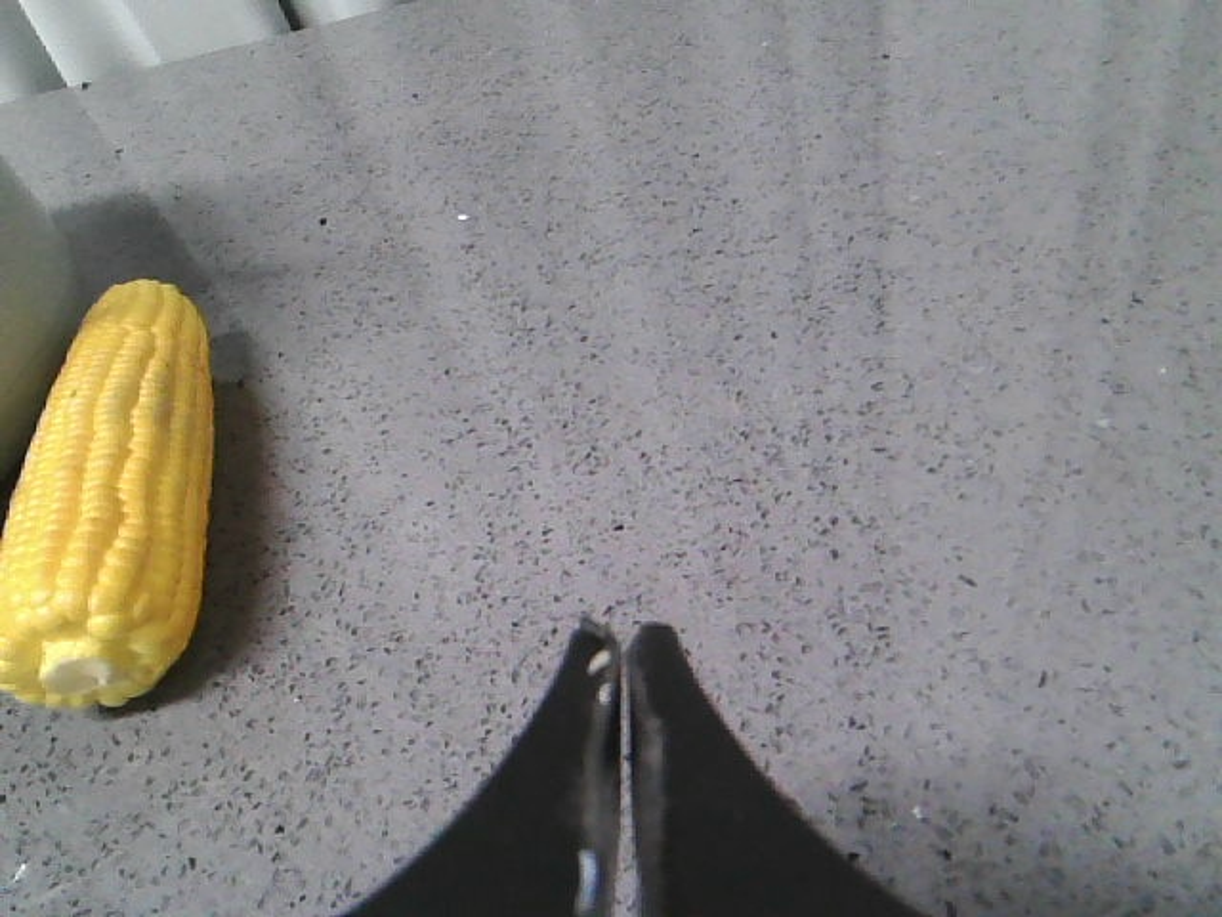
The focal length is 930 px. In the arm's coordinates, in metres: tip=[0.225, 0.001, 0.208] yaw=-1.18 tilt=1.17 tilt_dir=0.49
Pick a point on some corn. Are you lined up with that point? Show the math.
Corn: pixel (107, 511)
Going straight down, the gripper lands: below the image
Gap right in the image ≈ -0.141 m
Gap up in the image ≈ 0.098 m
Image right, in the arm's axes = (cos(yaw), sin(yaw)) = (cos(-1.18), sin(-1.18)) = (0.381, -0.925)
Image up, in the arm's axes = (-sin(yaw), cos(yaw)) = (0.925, 0.381)
Move = gap right · image right + gap up · image up = -0.141 · (0.381, -0.925) + 0.098 · (0.925, 0.381) = (0.037, 0.168) m
Goal = tip + move = (0.225, 0.001) + (0.037, 0.168) = (0.262, 0.169) m
Distance to move = √(0.037² + 0.168²) = 0.172 m
Lined up (within 0.02 m)? 0.172 ≥ 0.02, so no
